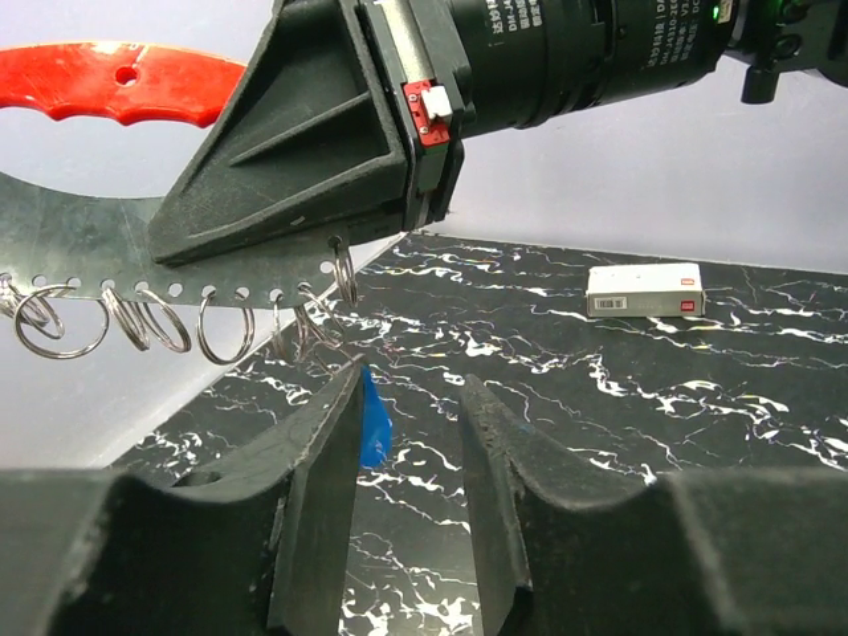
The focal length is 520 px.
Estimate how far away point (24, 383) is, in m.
0.527
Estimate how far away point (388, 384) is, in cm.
56.8
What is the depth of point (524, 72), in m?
0.167
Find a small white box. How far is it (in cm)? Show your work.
Location: (623, 290)
Edges: (645, 265), (645, 316)
Span in the image = 316 - 265 = 51 px
Actual span ≈ 5.7 cm
Distance = focal length * actual span / span in the image = 520 * 5.7 / 51 = 58.1 cm
